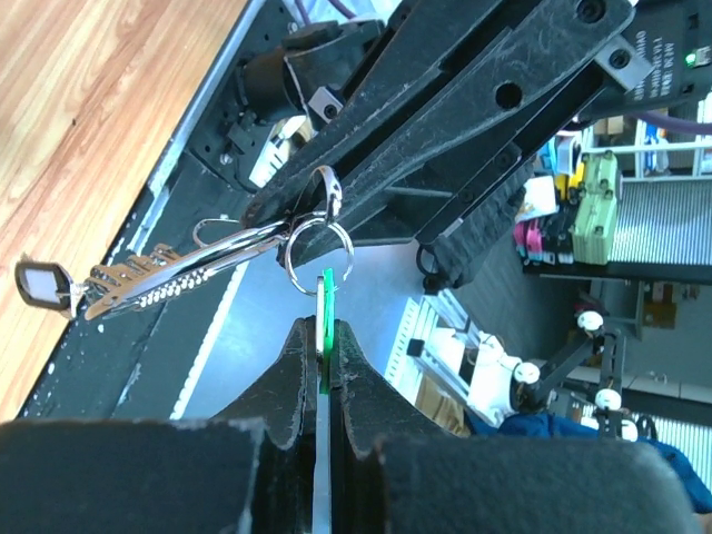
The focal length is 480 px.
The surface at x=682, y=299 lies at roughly 4.00 m from the camera.
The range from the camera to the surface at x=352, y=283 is 0.64 m.
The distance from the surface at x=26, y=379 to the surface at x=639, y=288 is 4.69 m.
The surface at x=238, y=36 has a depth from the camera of 0.46 m.
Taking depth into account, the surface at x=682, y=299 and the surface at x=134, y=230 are 4.59 m apart.
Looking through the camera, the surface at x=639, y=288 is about 4.20 m away.
